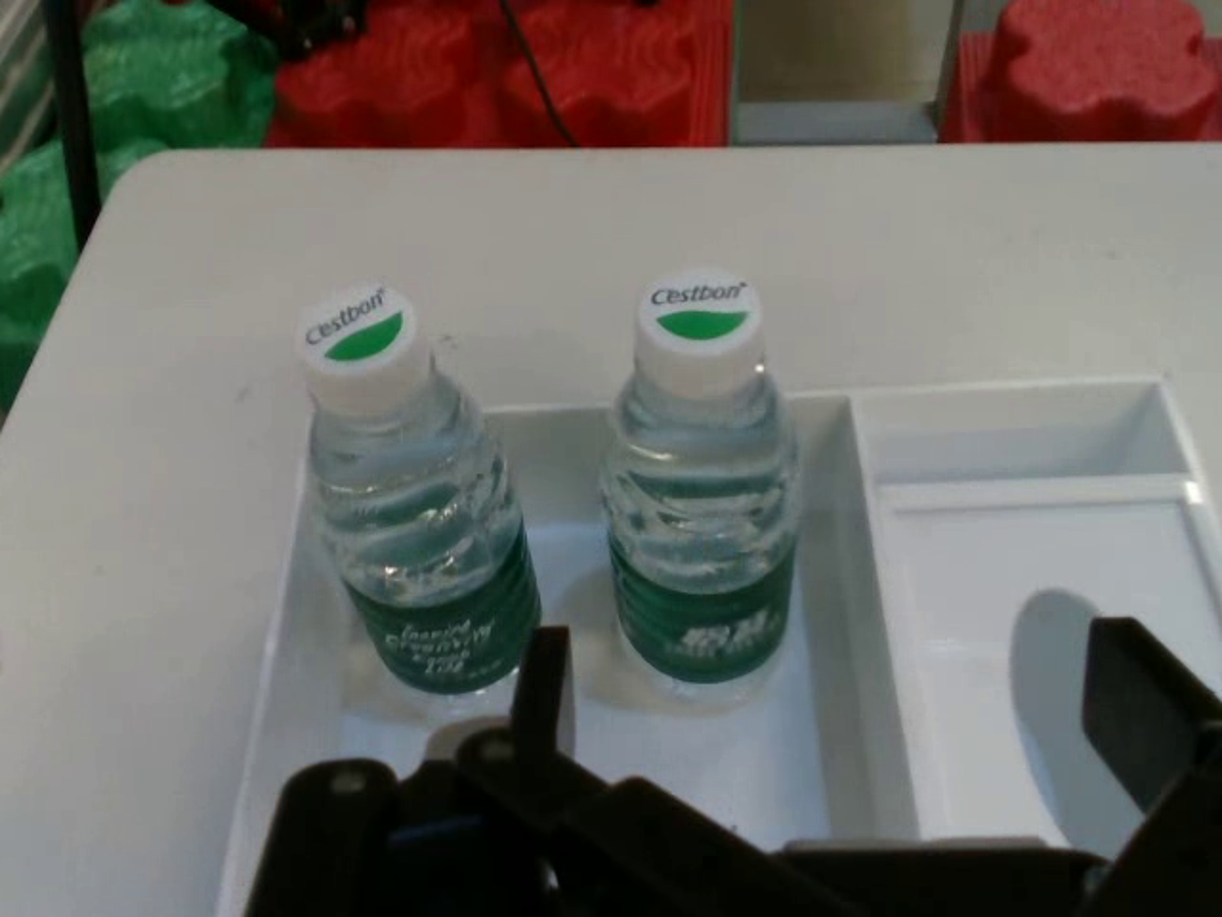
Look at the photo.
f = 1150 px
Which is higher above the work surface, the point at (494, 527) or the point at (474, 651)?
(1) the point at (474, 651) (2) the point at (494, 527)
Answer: (2)
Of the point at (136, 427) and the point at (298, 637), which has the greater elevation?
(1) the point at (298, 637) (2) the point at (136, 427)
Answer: (1)
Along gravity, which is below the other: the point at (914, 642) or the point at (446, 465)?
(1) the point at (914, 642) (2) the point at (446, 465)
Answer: (1)
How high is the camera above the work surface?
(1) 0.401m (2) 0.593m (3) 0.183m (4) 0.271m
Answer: (1)
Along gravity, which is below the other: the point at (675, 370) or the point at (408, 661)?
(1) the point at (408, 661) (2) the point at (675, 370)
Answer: (1)
